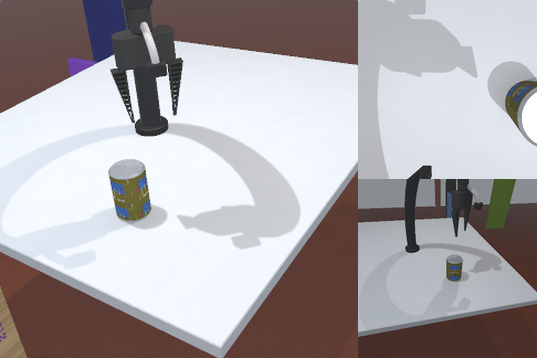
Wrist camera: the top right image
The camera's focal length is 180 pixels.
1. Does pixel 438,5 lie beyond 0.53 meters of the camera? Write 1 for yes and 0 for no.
0
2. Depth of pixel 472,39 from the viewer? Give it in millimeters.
The camera is 300 millimeters from pixel 472,39.
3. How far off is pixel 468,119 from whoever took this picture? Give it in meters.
Estimated at 0.312 meters.
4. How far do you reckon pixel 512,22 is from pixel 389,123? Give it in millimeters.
My estimate is 268 millimeters.
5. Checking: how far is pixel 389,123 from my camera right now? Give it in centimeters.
Roughly 33.7 centimeters from the viewpoint.
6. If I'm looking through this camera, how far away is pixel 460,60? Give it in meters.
Its depth is about 0.306 meters.
